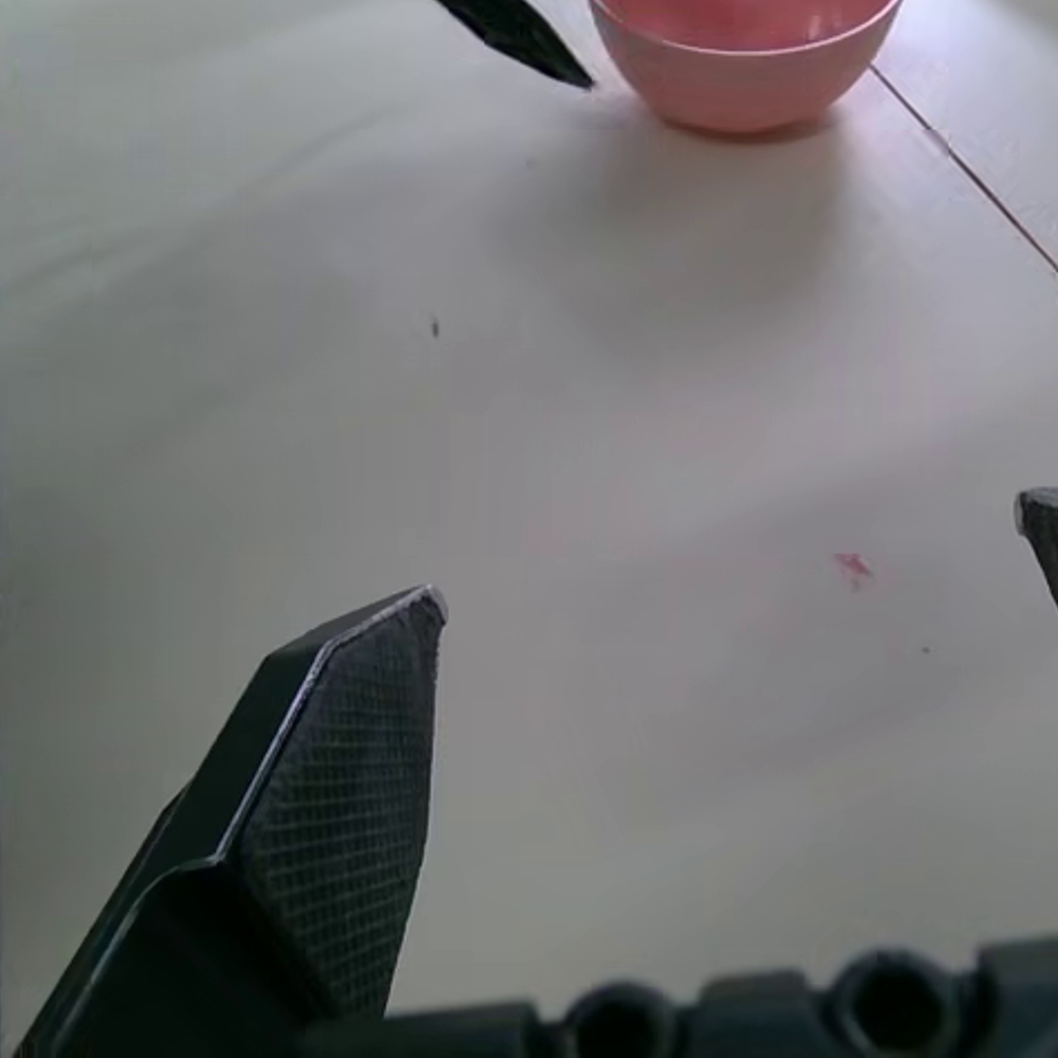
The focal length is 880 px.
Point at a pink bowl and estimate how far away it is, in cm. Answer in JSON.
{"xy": [724, 59], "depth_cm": 32.2}
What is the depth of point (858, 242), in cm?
33.9
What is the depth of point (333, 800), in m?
0.07
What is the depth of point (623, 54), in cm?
34.4
